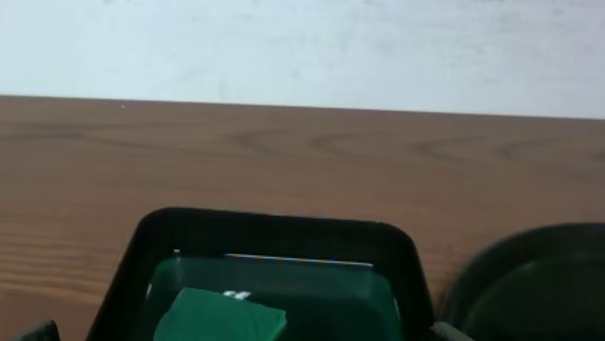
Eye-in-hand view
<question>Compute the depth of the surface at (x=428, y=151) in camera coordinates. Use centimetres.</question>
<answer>I'd say 52.8 cm.</answer>
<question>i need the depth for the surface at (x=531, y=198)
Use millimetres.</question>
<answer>464 mm.</answer>
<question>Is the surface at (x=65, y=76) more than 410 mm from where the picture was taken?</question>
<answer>yes</answer>
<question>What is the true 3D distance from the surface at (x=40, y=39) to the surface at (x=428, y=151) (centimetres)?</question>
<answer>Looks like 45.5 cm.</answer>
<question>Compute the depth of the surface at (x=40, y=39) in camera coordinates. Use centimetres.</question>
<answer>Somewhere near 52.4 cm.</answer>
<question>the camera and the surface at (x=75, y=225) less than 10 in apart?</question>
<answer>no</answer>
